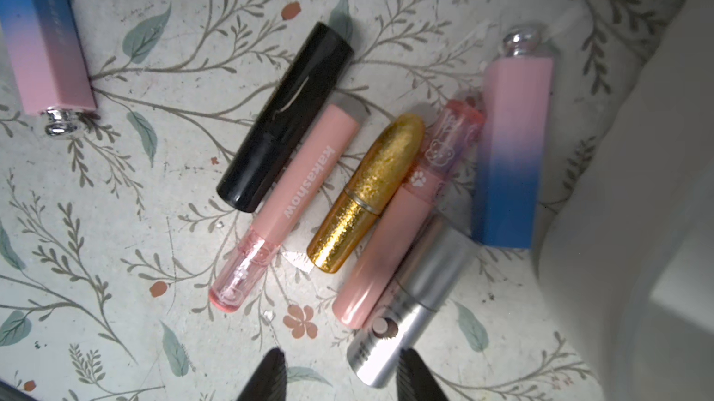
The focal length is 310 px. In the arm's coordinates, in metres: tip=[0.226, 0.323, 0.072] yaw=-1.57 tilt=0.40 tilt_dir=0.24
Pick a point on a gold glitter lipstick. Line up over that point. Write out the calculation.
Gold glitter lipstick: pixel (376, 180)
Spot straight below the gripper: (358, 299)
Offset right in the picture ≈ 0.007 m
Offset up in the picture ≈ 0.052 m
Picture right, in the arm's axes = (cos(yaw), sin(yaw)) = (cos(-1.57), sin(-1.57)) = (0.001, -1.000)
Picture up, in the arm's axes = (-sin(yaw), cos(yaw)) = (1.000, 0.001)
Move = offset right × picture right + offset up × picture up = 0.007 × (0.001, -1.000) + 0.052 × (1.000, 0.001) = (0.052, -0.007) m
New position = tip + move = (0.226, 0.323) + (0.052, -0.007) = (0.278, 0.316) m
Length of the move = √(0.052² + (-0.007)²) = 0.052 m
Lined up before the move (within 0.02 m)? 0.052 ≥ 0.02, so no
